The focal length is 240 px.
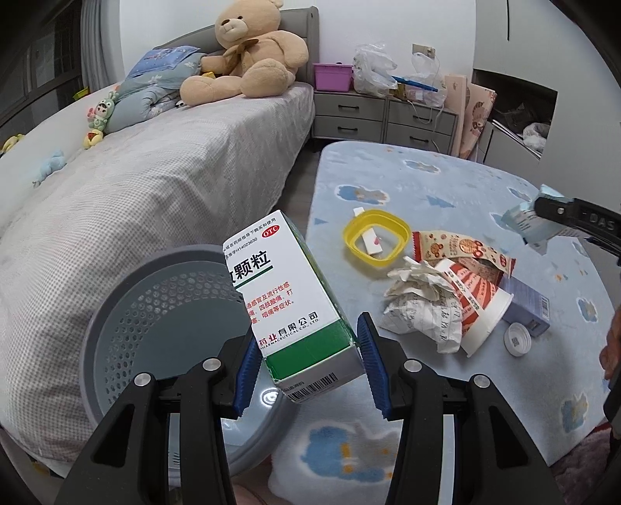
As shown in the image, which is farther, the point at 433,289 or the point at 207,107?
the point at 207,107

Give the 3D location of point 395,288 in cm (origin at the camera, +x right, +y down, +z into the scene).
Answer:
(7.4, 2.0, 20.4)

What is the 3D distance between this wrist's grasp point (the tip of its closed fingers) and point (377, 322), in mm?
115

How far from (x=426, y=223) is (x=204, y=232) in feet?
1.430

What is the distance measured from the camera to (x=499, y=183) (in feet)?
1.487

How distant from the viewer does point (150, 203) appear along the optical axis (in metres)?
0.323

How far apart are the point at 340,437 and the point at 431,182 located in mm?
453

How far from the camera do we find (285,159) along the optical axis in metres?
0.936

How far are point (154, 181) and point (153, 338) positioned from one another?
0.267 meters

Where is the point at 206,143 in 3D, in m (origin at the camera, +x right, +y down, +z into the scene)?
(-0.237, -0.274, 0.451)

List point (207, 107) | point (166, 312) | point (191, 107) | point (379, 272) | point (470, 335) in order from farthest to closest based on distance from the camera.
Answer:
point (191, 107) > point (207, 107) > point (166, 312) > point (379, 272) > point (470, 335)

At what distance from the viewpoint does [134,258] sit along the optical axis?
29.9cm

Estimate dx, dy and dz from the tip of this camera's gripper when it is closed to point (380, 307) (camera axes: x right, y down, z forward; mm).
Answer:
(70, 8, 104)

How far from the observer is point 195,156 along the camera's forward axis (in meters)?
0.419

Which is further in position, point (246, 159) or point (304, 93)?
point (304, 93)

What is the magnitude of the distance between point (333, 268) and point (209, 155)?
0.397m

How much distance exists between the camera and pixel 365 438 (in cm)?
15.0

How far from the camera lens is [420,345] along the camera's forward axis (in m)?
0.205

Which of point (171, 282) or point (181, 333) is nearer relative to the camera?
point (171, 282)

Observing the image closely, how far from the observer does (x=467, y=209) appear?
35.6 cm

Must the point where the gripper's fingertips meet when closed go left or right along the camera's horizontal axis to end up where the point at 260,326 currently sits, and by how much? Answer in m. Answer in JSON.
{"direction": "left", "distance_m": 0.021}

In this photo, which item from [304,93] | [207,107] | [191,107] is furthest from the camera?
[304,93]

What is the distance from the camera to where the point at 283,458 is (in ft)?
0.459

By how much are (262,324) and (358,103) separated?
60.44 inches

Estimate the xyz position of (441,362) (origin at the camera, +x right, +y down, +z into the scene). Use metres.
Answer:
(0.123, 0.092, 0.190)

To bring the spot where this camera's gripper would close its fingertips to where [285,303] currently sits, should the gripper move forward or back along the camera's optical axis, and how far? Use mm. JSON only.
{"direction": "back", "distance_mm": 32}

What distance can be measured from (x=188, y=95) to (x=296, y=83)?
2.245ft
